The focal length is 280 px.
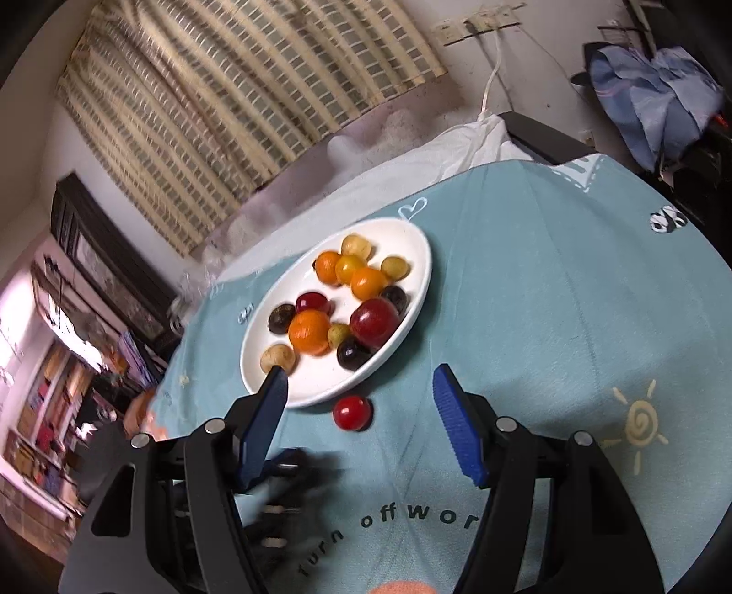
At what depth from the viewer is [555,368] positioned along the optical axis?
0.132 m

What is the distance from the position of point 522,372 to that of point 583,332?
0.046m

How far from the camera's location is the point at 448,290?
0.236 meters

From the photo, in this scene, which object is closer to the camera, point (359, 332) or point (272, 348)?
point (359, 332)

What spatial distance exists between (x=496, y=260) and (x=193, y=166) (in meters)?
1.143

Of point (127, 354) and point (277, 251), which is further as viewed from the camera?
point (127, 354)

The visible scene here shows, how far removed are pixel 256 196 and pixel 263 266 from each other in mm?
667

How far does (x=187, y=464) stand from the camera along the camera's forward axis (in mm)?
54

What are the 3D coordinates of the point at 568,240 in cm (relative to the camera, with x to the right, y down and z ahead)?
(16.2, -4.6, 17.4)

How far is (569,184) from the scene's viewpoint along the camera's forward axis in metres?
0.221

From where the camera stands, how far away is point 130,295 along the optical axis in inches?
50.83

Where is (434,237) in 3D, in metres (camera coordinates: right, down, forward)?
(0.078, -0.066, 0.292)

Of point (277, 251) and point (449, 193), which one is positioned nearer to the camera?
point (449, 193)

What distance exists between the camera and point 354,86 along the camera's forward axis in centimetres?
75.3

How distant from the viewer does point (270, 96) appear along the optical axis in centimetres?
74.9

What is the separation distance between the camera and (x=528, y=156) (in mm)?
280

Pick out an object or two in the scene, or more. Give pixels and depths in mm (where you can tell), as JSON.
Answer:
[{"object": "striped curtain", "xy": [228, 92], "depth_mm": 686}, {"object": "white plate", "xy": [316, 389]}, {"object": "small red tomato", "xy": [351, 412], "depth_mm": 200}, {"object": "teal printed cloth", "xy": [549, 297], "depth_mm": 159}]

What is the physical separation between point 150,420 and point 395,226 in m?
0.603
